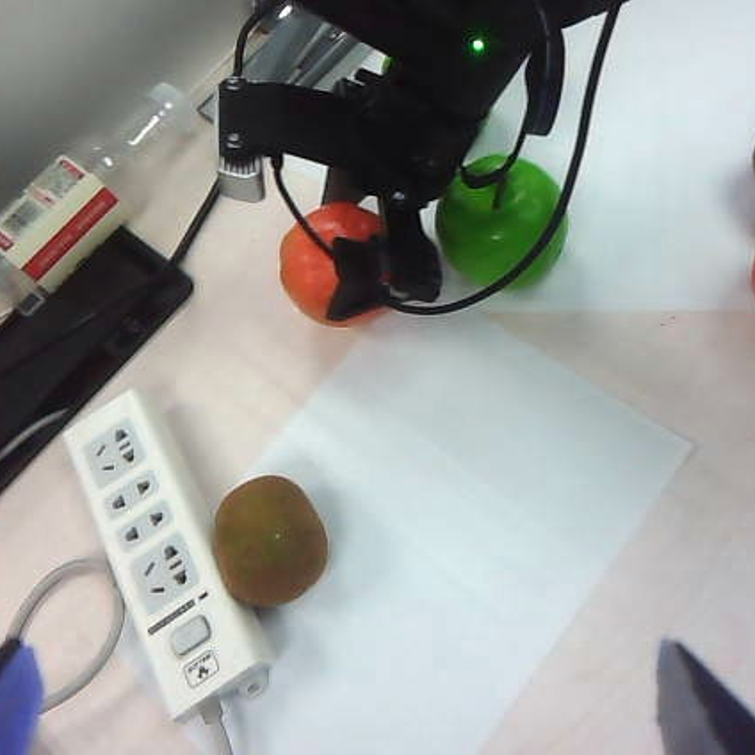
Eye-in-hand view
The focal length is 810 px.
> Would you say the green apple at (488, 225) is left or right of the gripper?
It's right for the green apple at (488, 225).
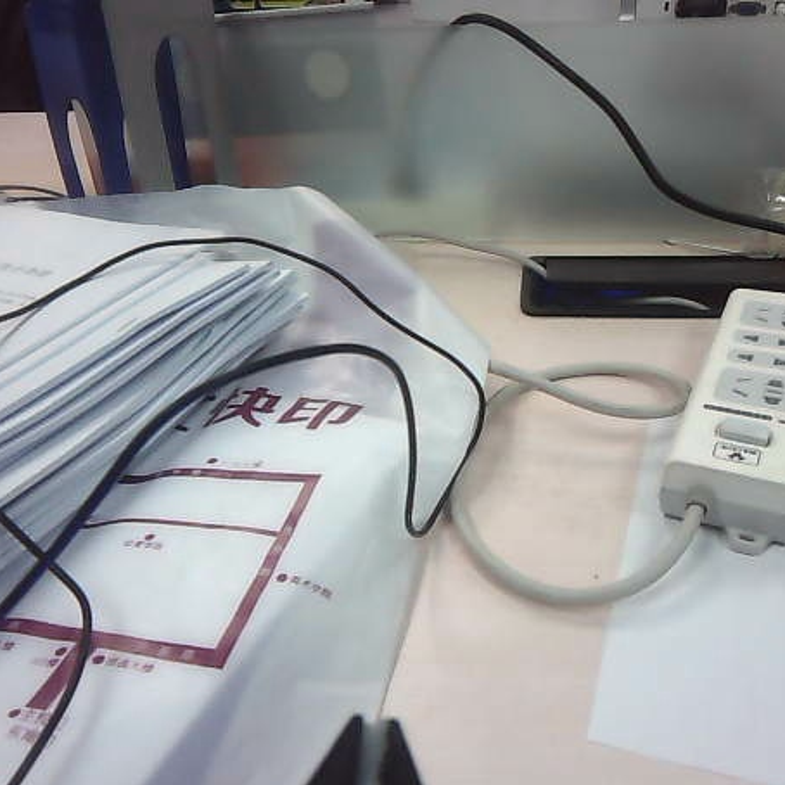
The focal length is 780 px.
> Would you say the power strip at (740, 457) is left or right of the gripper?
It's right for the power strip at (740, 457).
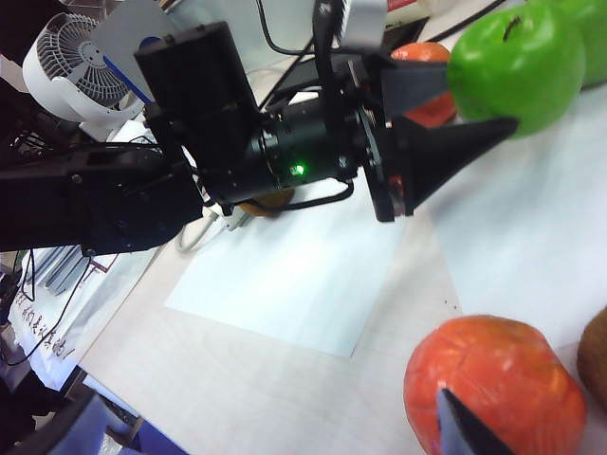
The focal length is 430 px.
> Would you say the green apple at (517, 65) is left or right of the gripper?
It's right for the green apple at (517, 65).
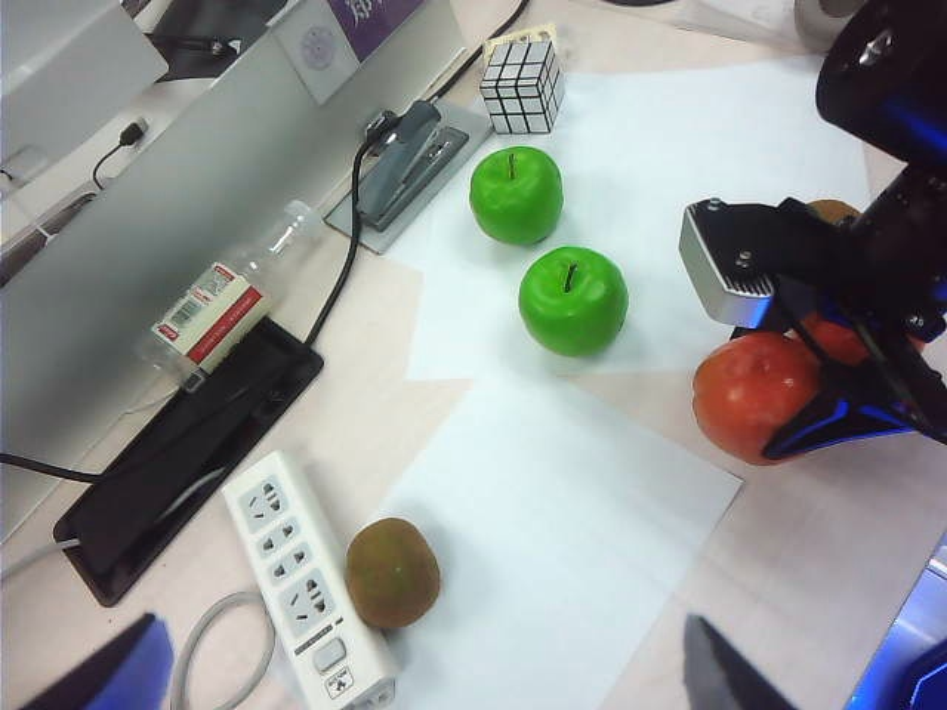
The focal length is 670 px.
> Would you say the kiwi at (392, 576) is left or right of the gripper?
It's left for the kiwi at (392, 576).
